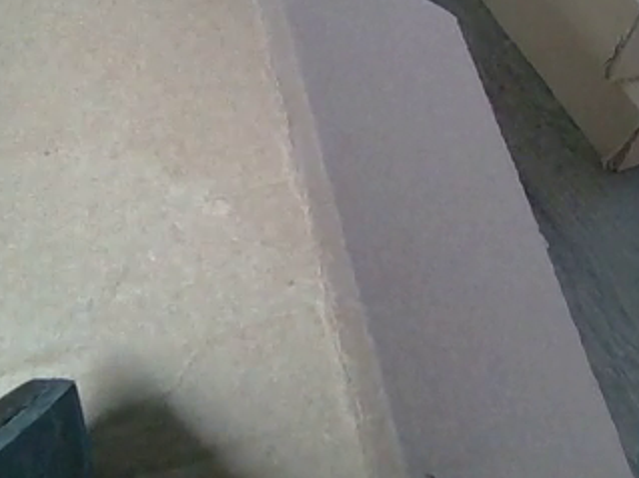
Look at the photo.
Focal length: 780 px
Looking through the camera, the spot at x=207, y=205 is about 11.2 centimetres away.
Going straight from the spot at x=133, y=25 to the spot at x=43, y=415 covers 6.4 centimetres.
From the spot at x=137, y=391 to the spot at x=207, y=205 it is 2.7 centimetres.
